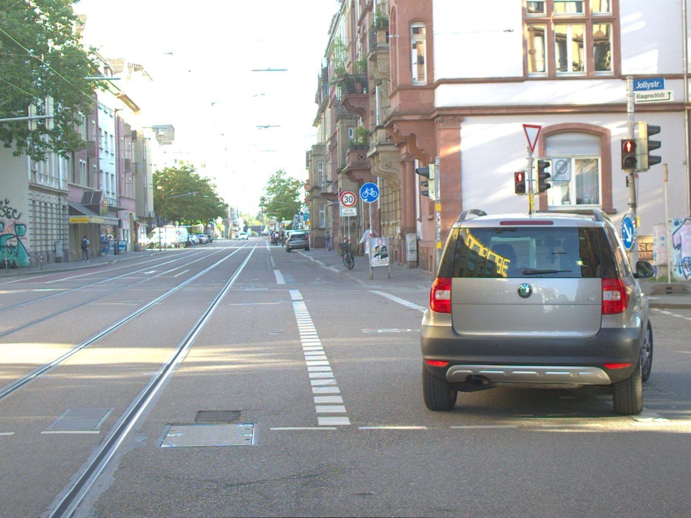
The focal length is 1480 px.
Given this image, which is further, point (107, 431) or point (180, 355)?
point (180, 355)

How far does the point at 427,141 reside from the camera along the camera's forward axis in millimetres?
46065

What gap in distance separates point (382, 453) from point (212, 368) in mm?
6494

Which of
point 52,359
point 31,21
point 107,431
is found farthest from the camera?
point 31,21

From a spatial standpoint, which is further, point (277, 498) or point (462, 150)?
point (462, 150)

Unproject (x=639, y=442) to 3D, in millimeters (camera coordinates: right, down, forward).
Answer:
(2132, 1321, 10760)

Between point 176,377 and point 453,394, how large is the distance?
15.1 feet

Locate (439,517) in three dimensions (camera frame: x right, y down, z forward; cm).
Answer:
(51, 139, 803)

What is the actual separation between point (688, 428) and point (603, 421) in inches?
28.2

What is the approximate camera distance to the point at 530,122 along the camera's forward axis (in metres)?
42.2

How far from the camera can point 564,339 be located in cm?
1141

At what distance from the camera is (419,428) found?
11502 mm

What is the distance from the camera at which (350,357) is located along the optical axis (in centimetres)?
1732

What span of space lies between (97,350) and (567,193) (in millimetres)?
25487

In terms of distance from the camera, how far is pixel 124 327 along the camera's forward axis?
24.5 m

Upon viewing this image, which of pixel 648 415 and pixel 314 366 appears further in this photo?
pixel 314 366

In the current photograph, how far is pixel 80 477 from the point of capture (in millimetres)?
9279

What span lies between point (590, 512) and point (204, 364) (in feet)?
30.7

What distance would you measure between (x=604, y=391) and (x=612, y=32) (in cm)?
3758

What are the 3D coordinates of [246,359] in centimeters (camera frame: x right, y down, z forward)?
(-119, 120, 1767)

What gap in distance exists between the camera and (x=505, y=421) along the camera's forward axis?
11.9 metres

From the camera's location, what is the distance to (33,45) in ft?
232

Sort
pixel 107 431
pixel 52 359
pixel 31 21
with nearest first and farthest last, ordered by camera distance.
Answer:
1. pixel 107 431
2. pixel 52 359
3. pixel 31 21
